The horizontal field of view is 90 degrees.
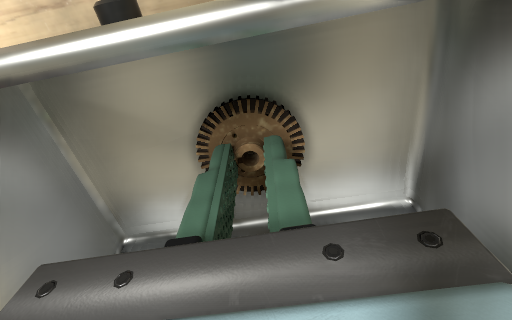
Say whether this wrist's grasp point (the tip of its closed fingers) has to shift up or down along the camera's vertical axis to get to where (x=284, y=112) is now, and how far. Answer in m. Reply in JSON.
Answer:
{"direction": "up", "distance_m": 0.024}

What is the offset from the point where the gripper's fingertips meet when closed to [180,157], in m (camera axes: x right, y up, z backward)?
(-0.046, -0.002, -0.013)

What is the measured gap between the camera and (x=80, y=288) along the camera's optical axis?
6.2 centimetres

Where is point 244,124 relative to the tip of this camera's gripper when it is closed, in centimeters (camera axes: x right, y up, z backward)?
(-0.3, 1.7, 0.7)

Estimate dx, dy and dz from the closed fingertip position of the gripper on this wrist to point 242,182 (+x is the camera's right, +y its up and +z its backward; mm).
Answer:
(-6, -18, -14)

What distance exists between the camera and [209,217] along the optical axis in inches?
3.76

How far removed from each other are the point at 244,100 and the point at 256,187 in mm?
60

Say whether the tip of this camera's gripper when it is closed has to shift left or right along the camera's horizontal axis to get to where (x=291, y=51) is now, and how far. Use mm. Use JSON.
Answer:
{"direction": "right", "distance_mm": 22}

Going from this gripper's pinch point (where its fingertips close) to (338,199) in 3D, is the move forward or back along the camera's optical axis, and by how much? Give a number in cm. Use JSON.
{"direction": "forward", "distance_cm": 3.2}

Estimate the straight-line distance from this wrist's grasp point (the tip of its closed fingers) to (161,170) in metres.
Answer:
0.06

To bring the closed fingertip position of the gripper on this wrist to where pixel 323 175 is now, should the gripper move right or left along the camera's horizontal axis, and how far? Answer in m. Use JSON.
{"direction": "right", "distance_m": 0.049}

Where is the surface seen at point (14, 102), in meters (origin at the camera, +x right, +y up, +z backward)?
(-0.128, 0.031, -0.136)

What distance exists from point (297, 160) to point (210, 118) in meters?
0.06

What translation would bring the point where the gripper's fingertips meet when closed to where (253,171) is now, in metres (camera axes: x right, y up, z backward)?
(0.002, -0.011, -0.011)

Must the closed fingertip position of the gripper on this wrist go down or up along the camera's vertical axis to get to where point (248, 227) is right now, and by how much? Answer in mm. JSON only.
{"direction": "down", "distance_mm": 54}

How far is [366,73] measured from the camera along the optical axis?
0.14 m

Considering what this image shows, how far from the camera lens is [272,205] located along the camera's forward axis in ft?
0.31

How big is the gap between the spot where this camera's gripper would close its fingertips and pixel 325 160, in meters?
0.05

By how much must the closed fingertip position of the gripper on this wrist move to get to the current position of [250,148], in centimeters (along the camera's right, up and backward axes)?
(0.0, 0.3, 0.7)

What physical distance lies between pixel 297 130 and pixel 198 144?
60 mm
